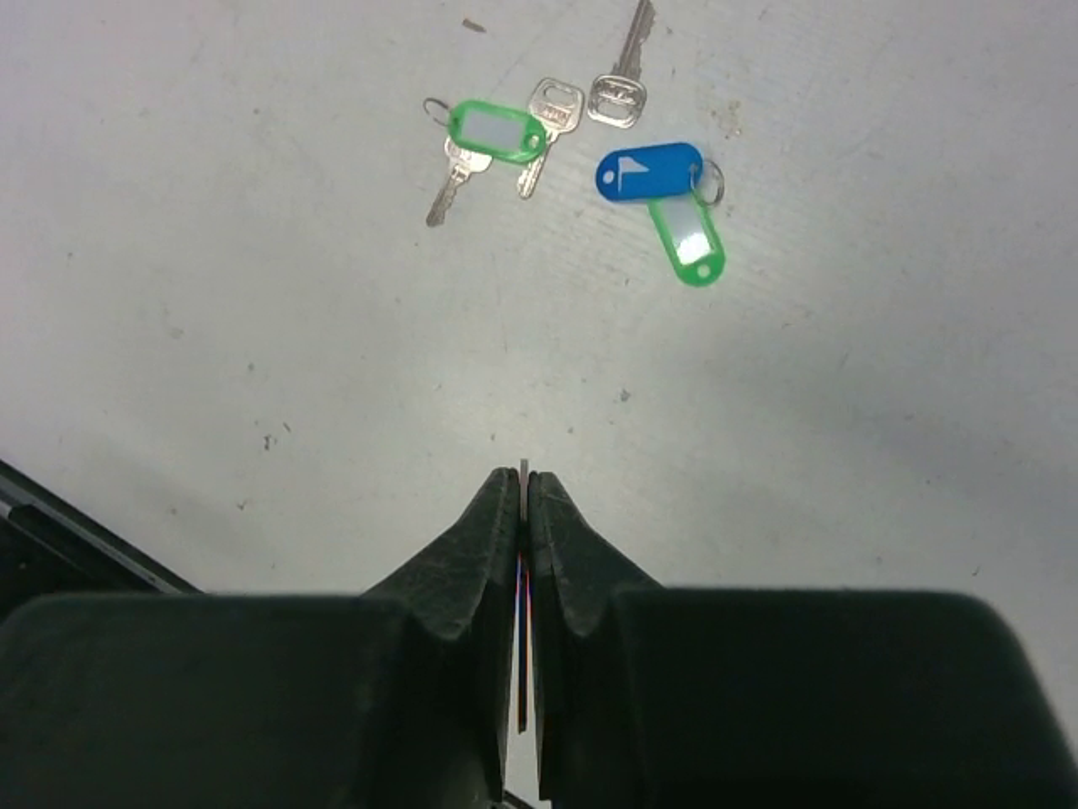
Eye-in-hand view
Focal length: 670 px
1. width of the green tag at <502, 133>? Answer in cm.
Maybe 2.3cm.
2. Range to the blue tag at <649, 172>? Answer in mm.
It's roughly 285mm from the lens.
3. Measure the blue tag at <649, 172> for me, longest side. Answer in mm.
Best guess, 46mm.
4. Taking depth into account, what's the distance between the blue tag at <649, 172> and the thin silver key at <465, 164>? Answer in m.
Somewhere around 0.088m.
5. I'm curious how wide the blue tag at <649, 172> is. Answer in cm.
About 2.2cm.
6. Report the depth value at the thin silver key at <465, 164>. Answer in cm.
31.4cm.
